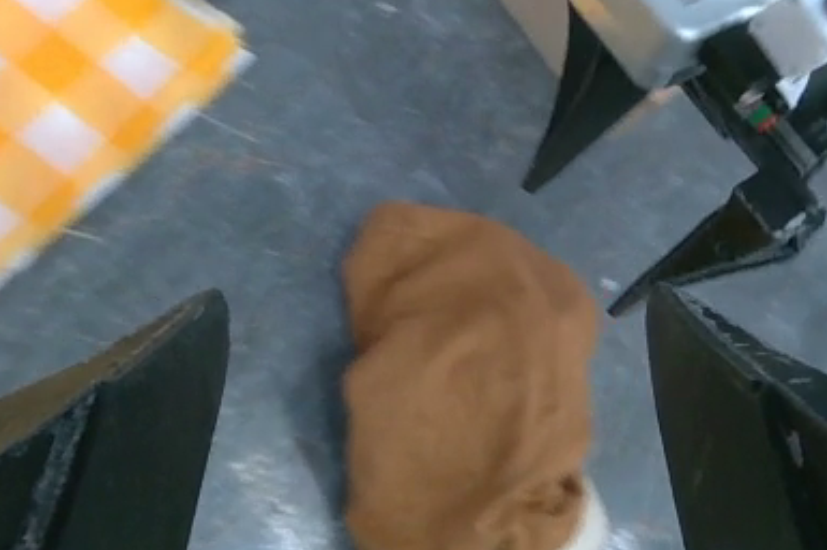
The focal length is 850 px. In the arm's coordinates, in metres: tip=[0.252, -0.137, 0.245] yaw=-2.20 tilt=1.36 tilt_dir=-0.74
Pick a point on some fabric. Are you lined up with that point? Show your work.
Fabric: pixel (471, 325)
Where the gripper would land, going straight down: (182, 474)
Gap right in the picture ~ 0.107 m
Gap up in the picture ~ 0.063 m
Picture right, in the arm's axes = (cos(yaw), sin(yaw)) = (cos(-2.20), sin(-2.20)) = (-0.589, -0.808)
Picture up, in the arm's axes = (-sin(yaw), cos(yaw)) = (0.808, -0.589)
Move = gap right * picture right + gap up * picture up = 0.107 * (-0.589, -0.808) + 0.063 * (0.808, -0.589) = (-0.012, -0.124) m
Target = tip + move = (0.252, -0.137) + (-0.012, -0.124) = (0.240, -0.261) m
Length of the move = sqrt((-0.012)**2 + (-0.124)**2) = 0.125 m
Lined up (within 0.02 m)? 0.125 >= 0.02, so no
